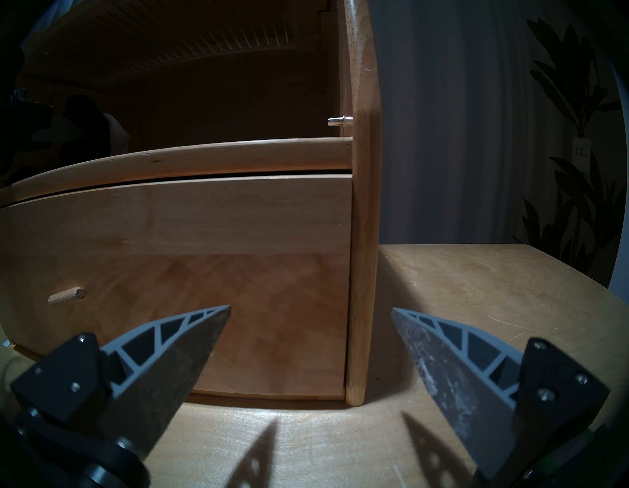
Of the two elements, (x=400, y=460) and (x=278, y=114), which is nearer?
(x=400, y=460)

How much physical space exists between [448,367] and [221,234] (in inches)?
4.47

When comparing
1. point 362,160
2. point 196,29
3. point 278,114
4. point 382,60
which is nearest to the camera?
point 362,160

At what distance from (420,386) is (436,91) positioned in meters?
1.072

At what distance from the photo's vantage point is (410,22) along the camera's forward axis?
79.5 cm

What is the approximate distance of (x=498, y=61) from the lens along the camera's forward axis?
800mm

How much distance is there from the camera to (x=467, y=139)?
35.34 inches

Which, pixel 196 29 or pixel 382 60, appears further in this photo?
pixel 382 60

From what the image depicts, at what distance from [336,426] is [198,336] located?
12.3cm

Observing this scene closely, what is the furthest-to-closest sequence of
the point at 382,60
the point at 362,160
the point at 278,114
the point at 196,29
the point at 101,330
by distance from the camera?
1. the point at 382,60
2. the point at 278,114
3. the point at 196,29
4. the point at 101,330
5. the point at 362,160

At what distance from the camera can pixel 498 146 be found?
895 millimetres

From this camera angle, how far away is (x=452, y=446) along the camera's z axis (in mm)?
121

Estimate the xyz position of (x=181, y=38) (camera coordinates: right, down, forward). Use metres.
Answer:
(-0.164, -0.258, 0.249)

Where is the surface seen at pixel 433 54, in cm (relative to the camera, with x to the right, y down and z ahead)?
(49.0, -74.8, 82.3)

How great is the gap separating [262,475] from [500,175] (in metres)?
1.248

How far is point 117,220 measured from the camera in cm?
12.2

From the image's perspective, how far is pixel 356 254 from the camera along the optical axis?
12.5cm

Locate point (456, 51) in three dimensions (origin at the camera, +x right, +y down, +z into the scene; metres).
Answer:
(0.594, -0.778, 0.809)

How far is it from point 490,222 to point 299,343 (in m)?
1.178

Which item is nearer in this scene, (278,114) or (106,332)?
(106,332)

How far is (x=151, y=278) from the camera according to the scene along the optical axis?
0.133 metres

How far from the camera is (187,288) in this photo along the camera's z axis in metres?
0.134
